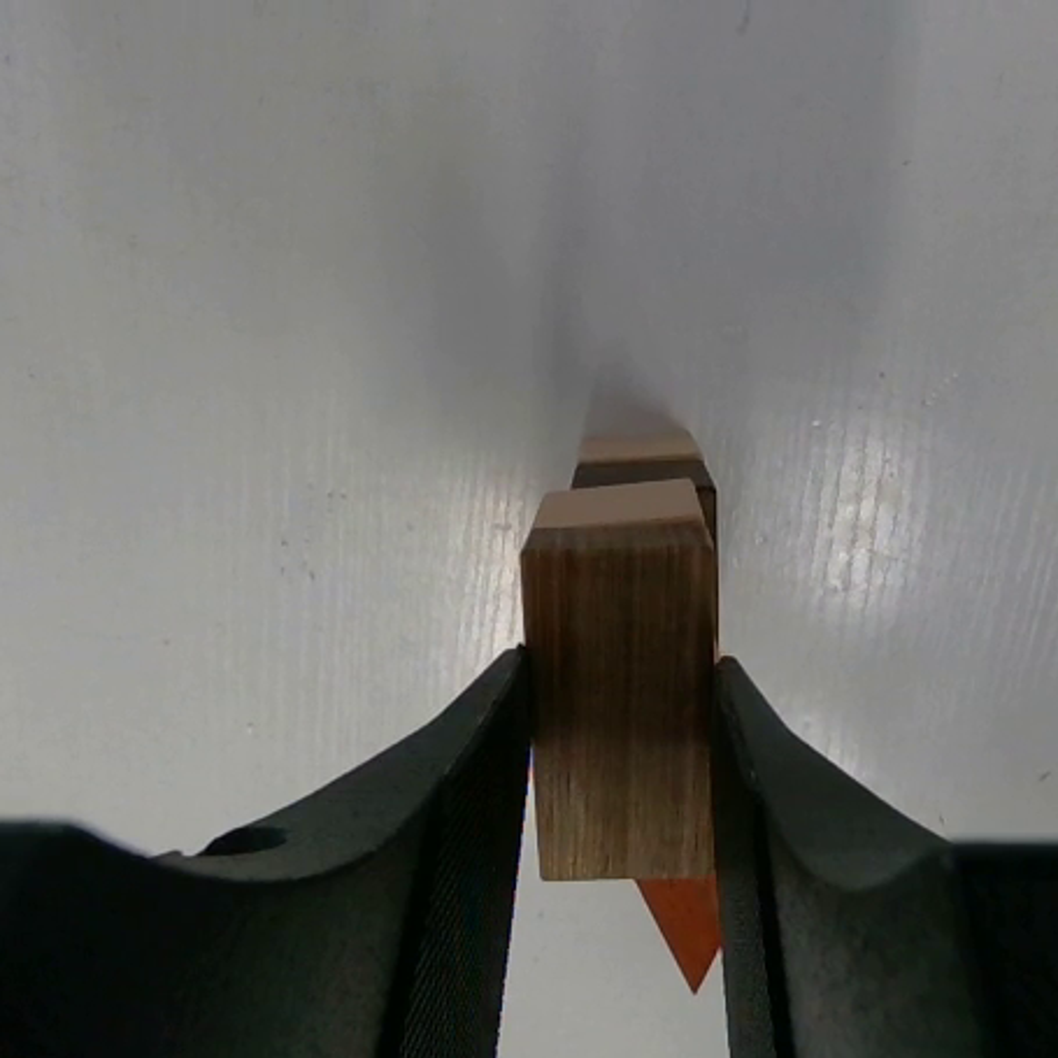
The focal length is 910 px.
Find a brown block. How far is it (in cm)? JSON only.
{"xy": [617, 559], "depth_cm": 14.2}
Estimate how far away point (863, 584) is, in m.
0.253
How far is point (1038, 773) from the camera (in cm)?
27.3
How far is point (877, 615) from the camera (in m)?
0.256
